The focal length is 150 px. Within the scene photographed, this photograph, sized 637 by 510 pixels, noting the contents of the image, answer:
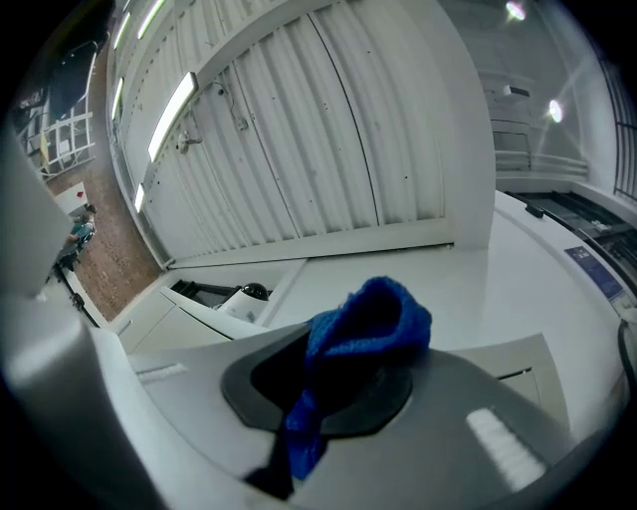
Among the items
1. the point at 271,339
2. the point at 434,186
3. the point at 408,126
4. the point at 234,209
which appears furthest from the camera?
the point at 234,209

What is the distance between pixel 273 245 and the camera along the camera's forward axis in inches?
59.76

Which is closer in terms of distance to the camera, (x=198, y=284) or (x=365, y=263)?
(x=365, y=263)

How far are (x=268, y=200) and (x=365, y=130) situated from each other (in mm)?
971

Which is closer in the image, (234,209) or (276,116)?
(276,116)

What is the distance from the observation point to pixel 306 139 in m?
0.93

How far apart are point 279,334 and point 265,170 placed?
1367 millimetres

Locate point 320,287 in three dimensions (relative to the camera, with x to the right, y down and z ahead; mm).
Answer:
(5, 219, 927)

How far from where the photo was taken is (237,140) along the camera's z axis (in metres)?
1.04

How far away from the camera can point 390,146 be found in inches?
31.38

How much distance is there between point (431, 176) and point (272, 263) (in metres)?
1.44

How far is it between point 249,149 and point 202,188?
92.5 cm

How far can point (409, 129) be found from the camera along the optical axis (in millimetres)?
694

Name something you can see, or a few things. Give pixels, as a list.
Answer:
- blue cloth (363, 324)

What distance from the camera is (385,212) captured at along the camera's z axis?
105.1 cm

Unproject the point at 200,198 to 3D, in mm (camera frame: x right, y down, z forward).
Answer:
(-1541, -692, 1572)

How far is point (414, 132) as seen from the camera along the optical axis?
0.69 meters

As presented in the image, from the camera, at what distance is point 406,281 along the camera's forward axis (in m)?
0.73
